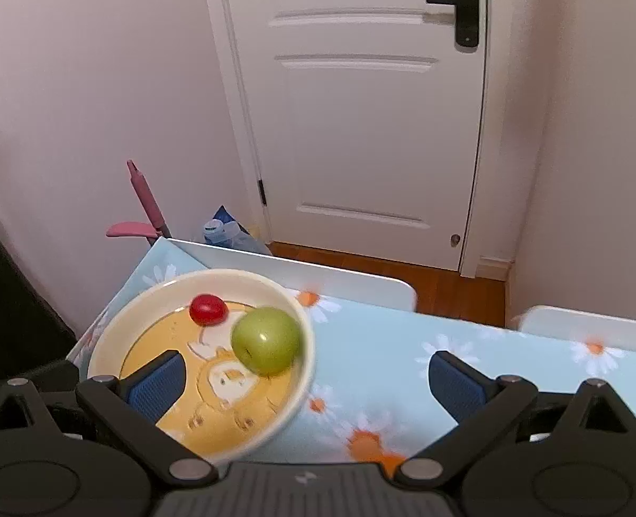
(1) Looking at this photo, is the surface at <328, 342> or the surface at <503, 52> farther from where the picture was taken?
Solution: The surface at <503, 52>.
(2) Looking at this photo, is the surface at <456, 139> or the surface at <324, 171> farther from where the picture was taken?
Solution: The surface at <324, 171>.
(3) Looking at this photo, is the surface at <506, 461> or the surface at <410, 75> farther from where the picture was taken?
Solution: The surface at <410, 75>.
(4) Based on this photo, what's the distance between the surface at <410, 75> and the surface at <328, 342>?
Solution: Approximately 92.6 cm.
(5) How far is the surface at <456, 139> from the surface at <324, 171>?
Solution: Approximately 46.4 cm.
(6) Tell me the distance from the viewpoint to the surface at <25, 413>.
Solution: Approximately 6.5 cm.
